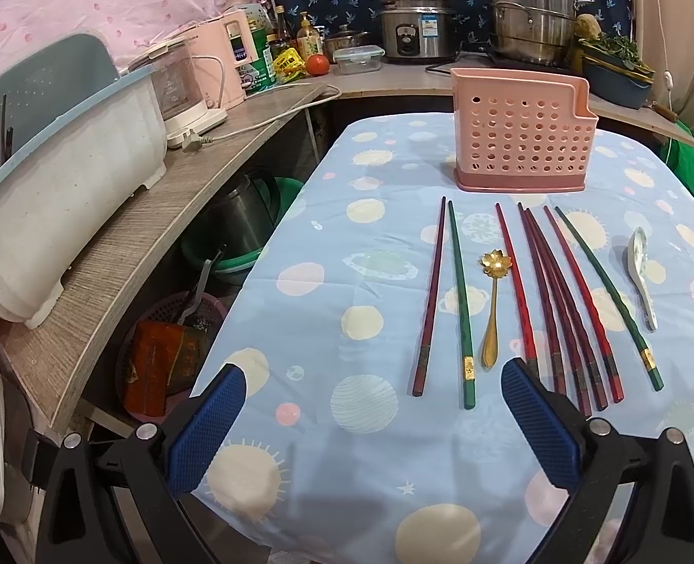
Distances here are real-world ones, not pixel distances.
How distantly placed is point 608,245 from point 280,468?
0.378 m

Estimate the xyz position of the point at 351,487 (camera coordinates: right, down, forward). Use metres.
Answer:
(0.000, 0.134, 0.173)

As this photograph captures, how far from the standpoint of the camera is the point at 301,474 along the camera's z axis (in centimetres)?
18.3

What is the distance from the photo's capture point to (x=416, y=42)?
0.711m

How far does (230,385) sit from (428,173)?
0.379 meters

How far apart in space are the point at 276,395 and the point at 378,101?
69.9cm

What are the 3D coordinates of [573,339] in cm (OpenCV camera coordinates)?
(18.0, 4.8, 19.9)

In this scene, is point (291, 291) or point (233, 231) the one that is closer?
point (291, 291)

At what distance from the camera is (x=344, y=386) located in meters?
0.224

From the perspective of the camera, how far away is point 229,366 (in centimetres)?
10.6

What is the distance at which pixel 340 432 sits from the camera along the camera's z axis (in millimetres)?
200

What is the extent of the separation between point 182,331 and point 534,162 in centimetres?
57.9

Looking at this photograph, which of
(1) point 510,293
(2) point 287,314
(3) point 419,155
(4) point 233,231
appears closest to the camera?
(1) point 510,293

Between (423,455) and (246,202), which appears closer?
(423,455)

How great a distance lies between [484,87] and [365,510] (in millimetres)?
384

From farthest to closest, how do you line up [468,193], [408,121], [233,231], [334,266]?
[233,231], [408,121], [468,193], [334,266]

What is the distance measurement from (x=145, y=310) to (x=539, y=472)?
71.5 centimetres

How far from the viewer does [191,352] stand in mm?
489

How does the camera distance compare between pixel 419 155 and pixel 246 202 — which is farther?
pixel 246 202

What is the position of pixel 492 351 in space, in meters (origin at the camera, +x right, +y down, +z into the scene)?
(0.109, 0.053, 0.215)

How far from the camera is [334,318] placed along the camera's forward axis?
0.267m

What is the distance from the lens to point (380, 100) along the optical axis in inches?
26.25

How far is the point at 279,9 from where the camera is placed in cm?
79.6
